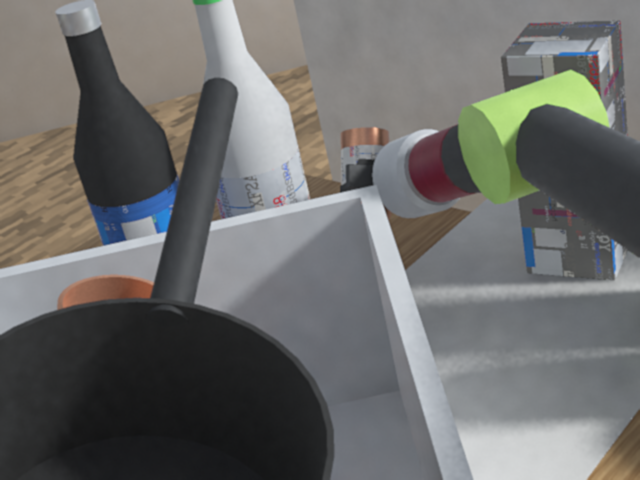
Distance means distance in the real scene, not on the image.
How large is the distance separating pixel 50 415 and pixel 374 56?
2.680ft

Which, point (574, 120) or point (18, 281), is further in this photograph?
point (18, 281)

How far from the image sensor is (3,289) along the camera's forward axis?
28.49 inches

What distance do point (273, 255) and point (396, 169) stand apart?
129mm

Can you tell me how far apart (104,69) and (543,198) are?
36.3 centimetres

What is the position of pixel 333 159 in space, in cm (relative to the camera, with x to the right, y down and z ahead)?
(1.8, -10.7, 139.6)

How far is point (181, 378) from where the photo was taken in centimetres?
52.8

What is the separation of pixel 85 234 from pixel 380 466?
77.55 inches

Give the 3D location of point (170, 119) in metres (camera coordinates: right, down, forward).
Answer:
(-0.448, -0.361, 3.155)

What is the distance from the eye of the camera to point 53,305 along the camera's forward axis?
0.73 m

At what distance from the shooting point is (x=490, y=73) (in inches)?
45.11

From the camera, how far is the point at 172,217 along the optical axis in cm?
54.4

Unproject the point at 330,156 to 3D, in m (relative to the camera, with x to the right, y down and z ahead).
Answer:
(0.014, -0.111, 1.398)

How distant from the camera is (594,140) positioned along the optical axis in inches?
23.06

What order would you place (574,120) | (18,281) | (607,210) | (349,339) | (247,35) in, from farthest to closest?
(247,35) > (349,339) > (18,281) > (574,120) > (607,210)

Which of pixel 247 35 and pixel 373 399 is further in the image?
pixel 247 35

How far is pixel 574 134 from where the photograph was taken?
1.990ft

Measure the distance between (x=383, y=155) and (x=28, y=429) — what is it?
396 millimetres

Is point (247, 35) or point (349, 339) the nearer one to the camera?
point (349, 339)

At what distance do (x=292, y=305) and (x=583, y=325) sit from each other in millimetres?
239

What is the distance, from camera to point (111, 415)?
1.773 ft

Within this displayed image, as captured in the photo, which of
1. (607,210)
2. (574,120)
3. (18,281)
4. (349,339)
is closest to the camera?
(607,210)

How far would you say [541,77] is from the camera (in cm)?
80.3
